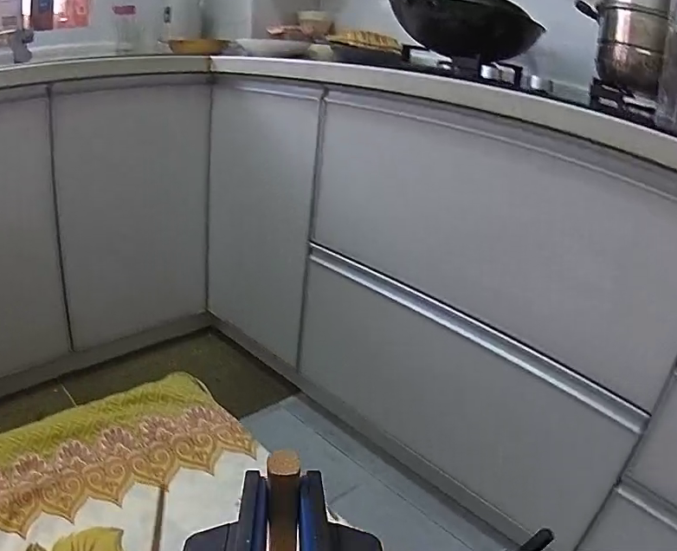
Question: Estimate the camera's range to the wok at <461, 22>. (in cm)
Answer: Approx. 94.8 cm.

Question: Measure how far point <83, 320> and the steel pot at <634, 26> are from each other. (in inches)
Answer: Approx. 52.2 in.

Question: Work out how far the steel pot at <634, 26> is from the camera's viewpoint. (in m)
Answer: Approx. 0.728 m.

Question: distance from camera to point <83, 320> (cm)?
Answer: Approx. 119.9 cm.

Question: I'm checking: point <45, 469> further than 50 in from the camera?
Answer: No.

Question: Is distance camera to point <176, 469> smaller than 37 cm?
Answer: No.

